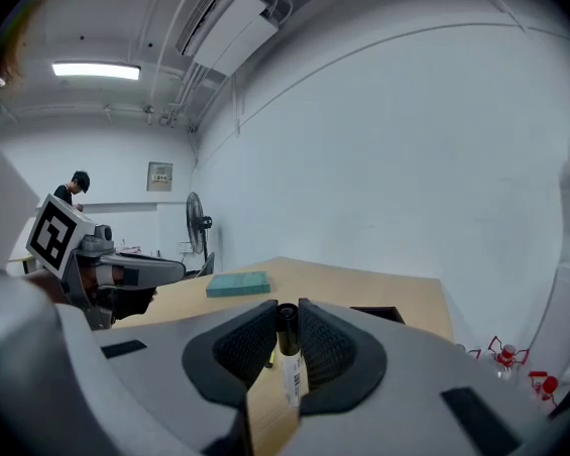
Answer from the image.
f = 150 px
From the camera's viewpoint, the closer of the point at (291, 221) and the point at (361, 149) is the point at (361, 149).
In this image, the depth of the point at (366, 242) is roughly 0.72 m.
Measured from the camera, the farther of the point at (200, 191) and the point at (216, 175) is the point at (200, 191).
